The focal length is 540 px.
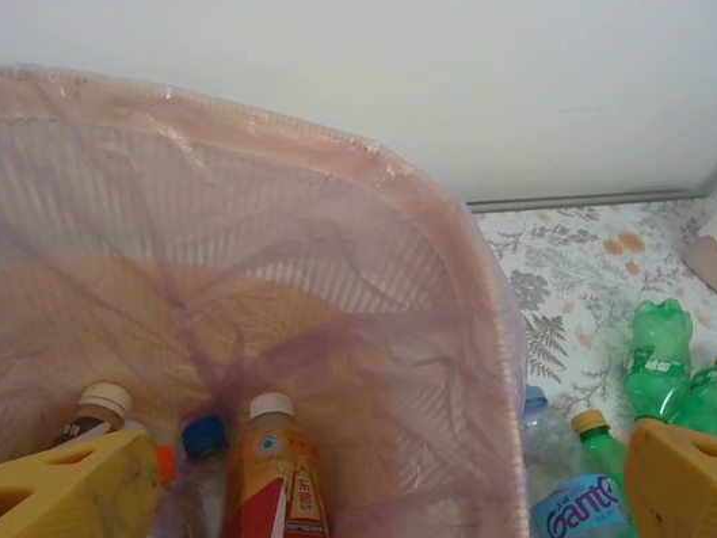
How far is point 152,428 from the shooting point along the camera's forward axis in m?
0.41

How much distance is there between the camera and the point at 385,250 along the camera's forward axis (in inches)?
9.75

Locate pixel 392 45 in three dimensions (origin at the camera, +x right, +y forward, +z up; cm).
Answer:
(3.4, 51.9, 22.1)

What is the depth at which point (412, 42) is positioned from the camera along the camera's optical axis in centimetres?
52.3

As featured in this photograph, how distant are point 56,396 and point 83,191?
0.558 feet

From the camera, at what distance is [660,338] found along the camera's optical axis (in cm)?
54.8

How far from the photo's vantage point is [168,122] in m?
0.23

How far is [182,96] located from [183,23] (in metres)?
0.27

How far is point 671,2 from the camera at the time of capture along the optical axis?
1.900ft

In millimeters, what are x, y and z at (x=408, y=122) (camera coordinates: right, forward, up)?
(58, 604, 167)

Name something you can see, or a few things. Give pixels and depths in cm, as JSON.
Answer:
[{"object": "red-labelled bottle", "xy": [277, 500], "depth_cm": 30.4}, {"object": "pink liner", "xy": [358, 311], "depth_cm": 27.8}]

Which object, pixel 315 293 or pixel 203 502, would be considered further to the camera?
pixel 203 502

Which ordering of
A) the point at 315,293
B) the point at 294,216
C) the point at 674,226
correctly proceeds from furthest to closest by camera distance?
the point at 674,226, the point at 315,293, the point at 294,216

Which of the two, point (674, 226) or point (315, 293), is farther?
point (674, 226)

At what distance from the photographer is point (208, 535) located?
1.186ft

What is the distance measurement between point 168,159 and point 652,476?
0.23 metres

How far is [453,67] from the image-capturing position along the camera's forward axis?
562 mm

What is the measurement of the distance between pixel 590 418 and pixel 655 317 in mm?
160
